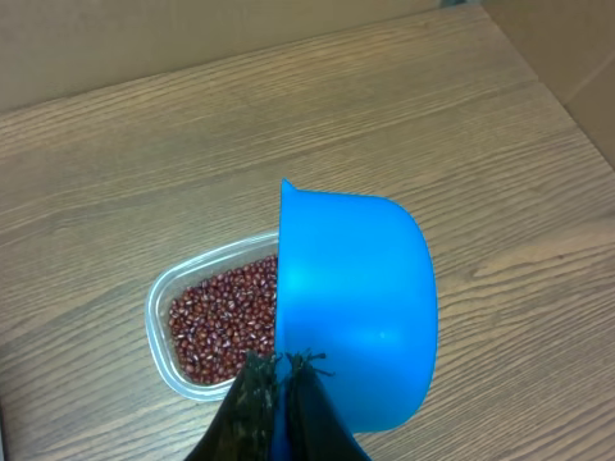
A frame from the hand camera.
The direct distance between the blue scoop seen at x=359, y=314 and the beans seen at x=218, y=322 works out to 0.297 m.
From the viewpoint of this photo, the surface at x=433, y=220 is 0.480 m away.
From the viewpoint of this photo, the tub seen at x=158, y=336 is 0.328 m away.
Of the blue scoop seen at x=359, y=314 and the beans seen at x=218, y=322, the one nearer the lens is the blue scoop.
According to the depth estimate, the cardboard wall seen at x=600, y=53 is 0.510 m from the camera.
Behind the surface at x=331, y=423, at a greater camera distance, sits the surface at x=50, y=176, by 0.380 m.
